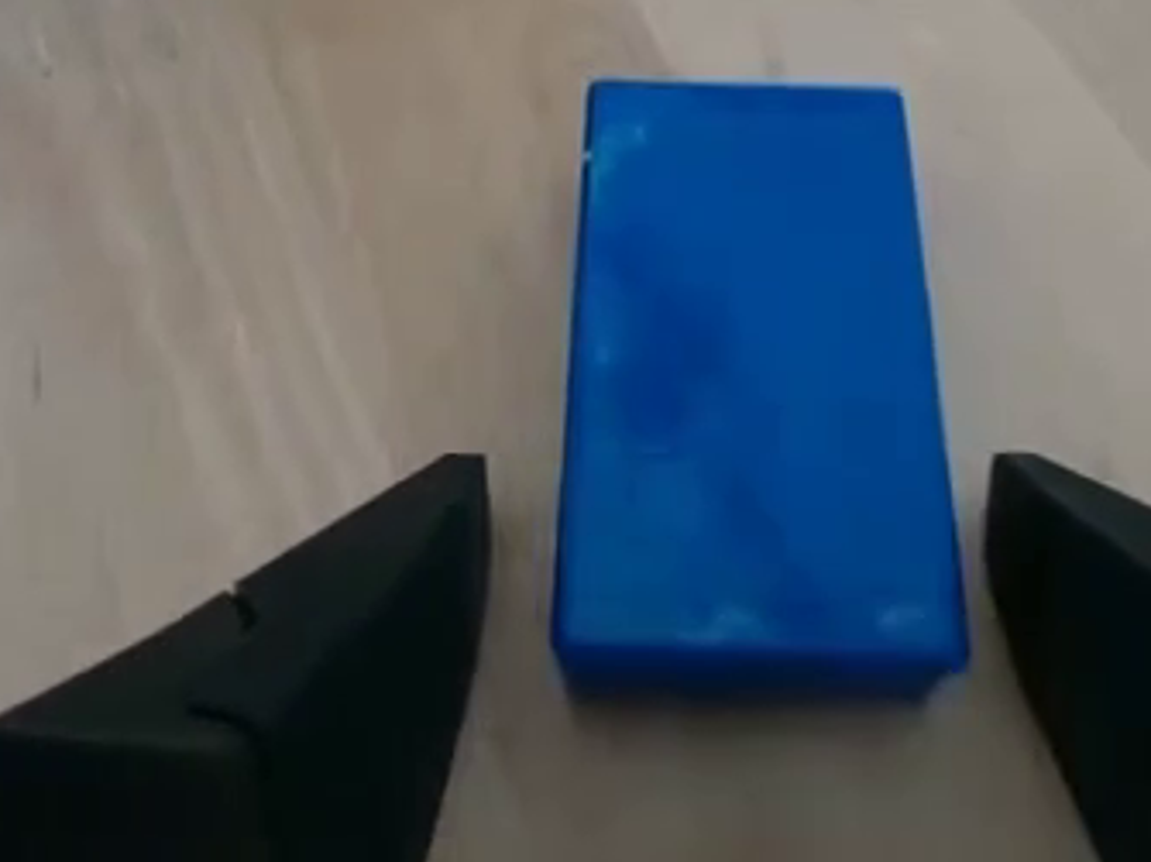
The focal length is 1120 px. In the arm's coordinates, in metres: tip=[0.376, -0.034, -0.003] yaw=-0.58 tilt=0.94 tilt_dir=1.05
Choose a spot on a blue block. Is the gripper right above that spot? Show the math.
Blue block: pixel (754, 571)
Where the gripper would land: (735, 498)
Gap right in the picture ≈ 0.000 m
Gap up in the picture ≈ -0.012 m
Picture right, in the arm's axes = (cos(yaw), sin(yaw)) = (cos(-0.58), sin(-0.58)) = (0.836, -0.548)
Picture up, in the arm's axes = (-sin(yaw), cos(yaw)) = (0.548, 0.836)
Move = gap right × picture right + gap up × picture up = 0.000 × (0.836, -0.548) + (-0.012) × (0.548, 0.836) = (-0.007, -0.010) m
Target = tip + move = (0.376, -0.034) + (-0.007, -0.010) = (0.369, -0.044) m
Distance to move = √((-0.007)² + (-0.010)²) = 0.012 m
Lined up (within 0.02 m)? 0.012 < 0.02, so yes
